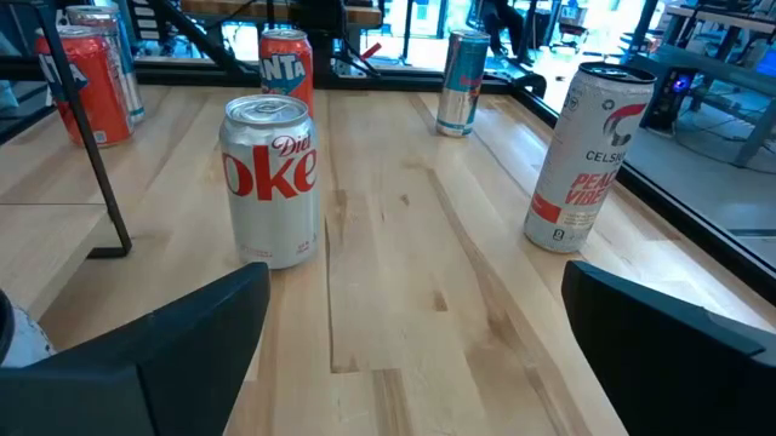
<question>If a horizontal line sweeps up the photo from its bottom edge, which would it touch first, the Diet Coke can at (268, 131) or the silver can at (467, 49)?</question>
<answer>the Diet Coke can</answer>
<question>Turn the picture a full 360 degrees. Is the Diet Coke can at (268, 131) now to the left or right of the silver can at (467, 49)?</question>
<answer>left</answer>
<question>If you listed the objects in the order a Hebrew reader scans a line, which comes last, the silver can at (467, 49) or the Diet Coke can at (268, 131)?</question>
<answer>the Diet Coke can</answer>
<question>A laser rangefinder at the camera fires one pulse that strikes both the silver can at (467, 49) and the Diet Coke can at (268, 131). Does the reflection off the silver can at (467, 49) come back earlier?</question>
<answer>no</answer>
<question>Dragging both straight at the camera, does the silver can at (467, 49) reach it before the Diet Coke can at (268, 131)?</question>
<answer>no</answer>
